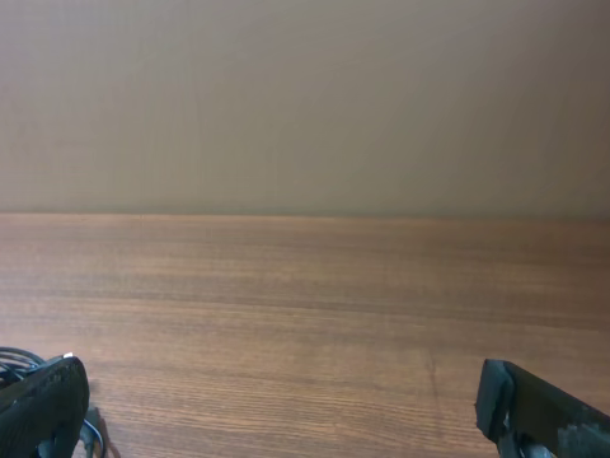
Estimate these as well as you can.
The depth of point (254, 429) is 11.7 inches.
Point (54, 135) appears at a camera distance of 24.8 inches.
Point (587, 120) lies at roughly 21.9 inches from the camera.
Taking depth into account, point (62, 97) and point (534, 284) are 26.8 inches apart.
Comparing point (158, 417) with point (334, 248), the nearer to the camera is point (158, 417).
